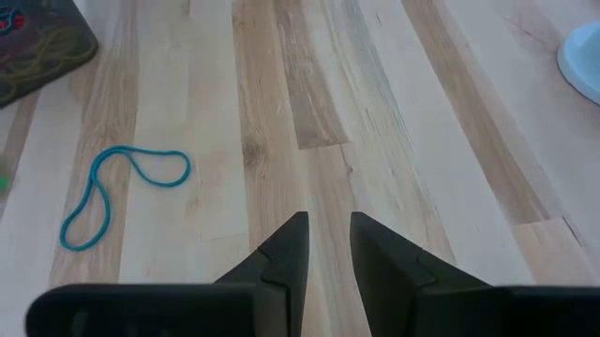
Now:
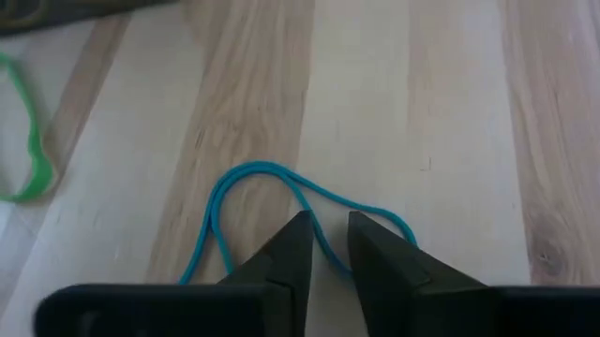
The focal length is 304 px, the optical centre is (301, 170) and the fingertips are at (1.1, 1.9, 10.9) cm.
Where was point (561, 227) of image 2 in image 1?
[258, 137]
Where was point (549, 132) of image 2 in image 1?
[255, 99]
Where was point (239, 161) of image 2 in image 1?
[104, 149]
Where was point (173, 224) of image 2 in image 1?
[75, 187]
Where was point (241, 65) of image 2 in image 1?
[102, 107]
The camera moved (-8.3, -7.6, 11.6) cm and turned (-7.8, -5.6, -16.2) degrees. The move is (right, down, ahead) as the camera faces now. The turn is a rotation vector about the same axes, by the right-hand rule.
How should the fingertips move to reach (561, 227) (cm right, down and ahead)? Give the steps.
In image 1: (258, 137)
Lens distortion: small
With the camera's turn undone = (258, 137) rotated by (7.8, 5.6, 16.2) degrees = (304, 88)
Shift in x = 304 - 561 = -257 px
Pixels from centre = 304 - 301 = 3 px
Depth = (focal length * move right - pixels from centre * move ahead) / shift = (304 * (-8.3) - 3 * 11.6) / (-257) = (-2523.2 - 34.8) / (-257) = -2558 / (-257) = 10.0 cm
Right of the camera = (x - centre x) * depth / focal length = (561 - 301) * 10.0 / 304 = 8.6 cm
Down from the camera = (y - centre y) * depth / focal length = (227 - 170) * 10.0 / 304 = 1.9 cm
Offset = (right, down, depth) - fingertips = (8.6, 1.9, 10.0) - (1.1, 1.9, 10.9) = (7.5, 0.0, -0.9) cm
Would the fingertips close on that exact spot? no
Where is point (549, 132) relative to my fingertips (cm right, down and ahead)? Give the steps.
In image 1: (255, 99)
Lens distortion: small
With the camera's turn undone = (255, 99) rotated by (7.8, 5.6, 16.2) degrees = (312, 48)
Shift in x = 312 - 549 = -237 px
Pixels from centre = 312 - 301 = 11 px
Depth = (focal length * move right - pixels from centre * move ahead) / shift = (304 * (-8.3) - 11 * 11.6) / (-237) = (-2523.2 - 127.6) / (-237) = -2650.8 / (-237) = 11.2 cm
Right of the camera ~ 9.3 cm
Down from the camera ~ -1.4 cm
Offset = (right, down, depth) - fingertips = (9.3, -1.4, 11.2) - (1.1, 1.9, 10.9) = (8.2, -3.3, 0.3) cm
Would the fingertips close on that exact spot? no
